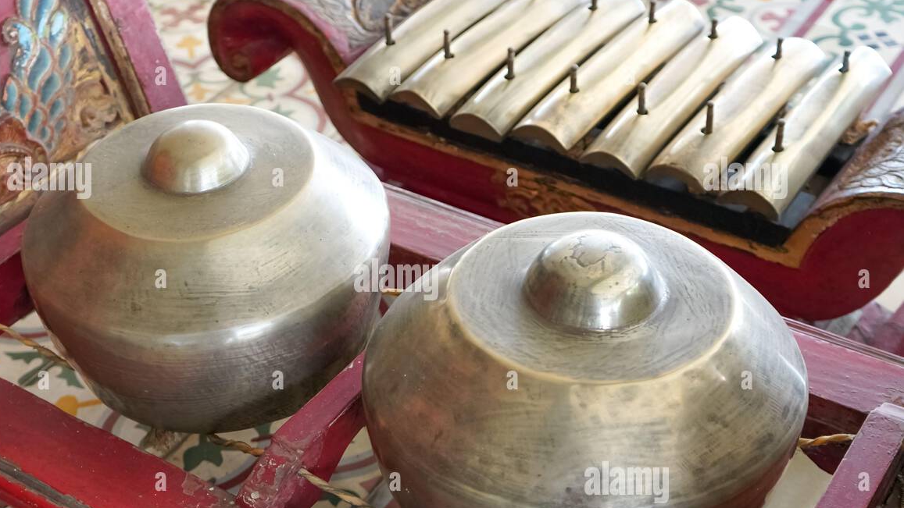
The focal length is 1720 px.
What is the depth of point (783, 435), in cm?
130.1
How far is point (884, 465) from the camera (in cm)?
138.6
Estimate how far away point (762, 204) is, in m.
1.794
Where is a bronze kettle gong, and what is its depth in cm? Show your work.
Location: (583, 411)
Opposite edges: (366, 413), (805, 405)
Size in pixels = sqrt((805 - 366)^2 + (413 - 405)^2) = 439 px
Actual size: about 33.0 cm
Depth = focal length * actual size / size in pixels = 1720 * 33.0 / 439 = 129.3 cm
